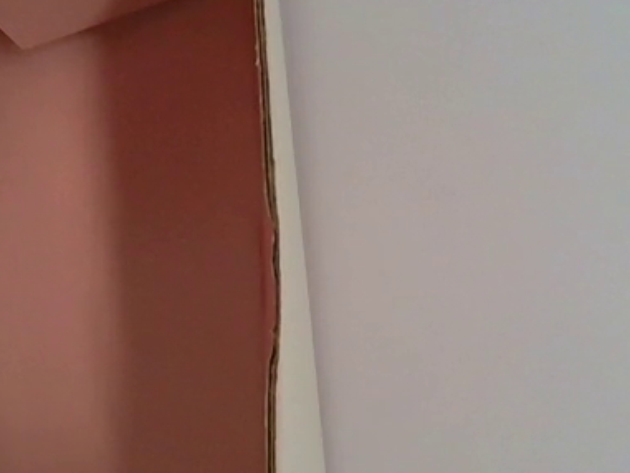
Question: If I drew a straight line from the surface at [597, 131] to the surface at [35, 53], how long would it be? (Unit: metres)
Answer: Approximately 0.440 m.

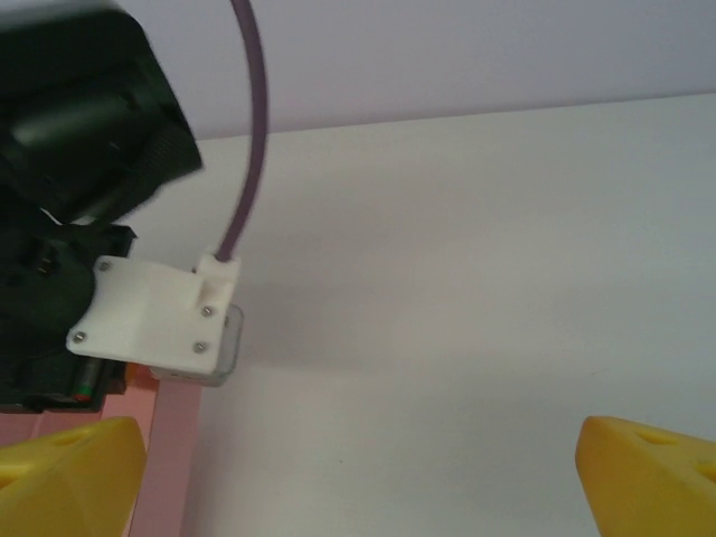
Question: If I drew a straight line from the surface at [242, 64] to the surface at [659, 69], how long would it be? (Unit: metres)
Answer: Approximately 0.524 m.

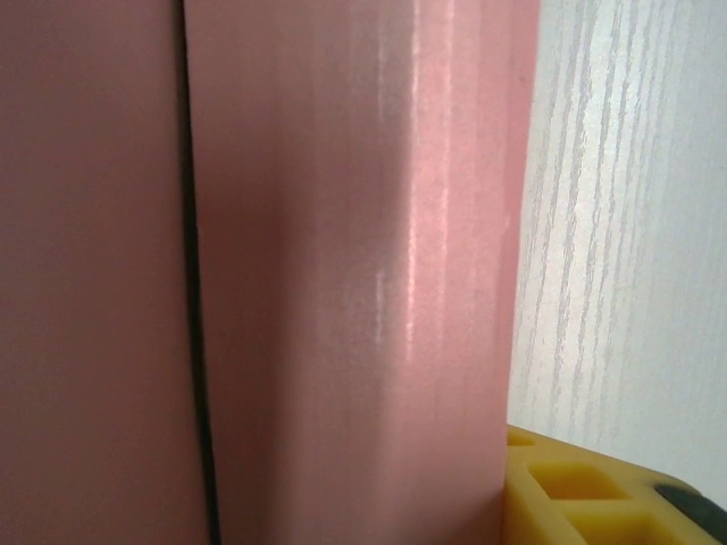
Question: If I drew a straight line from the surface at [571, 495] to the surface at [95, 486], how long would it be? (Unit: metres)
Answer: Approximately 0.069 m.

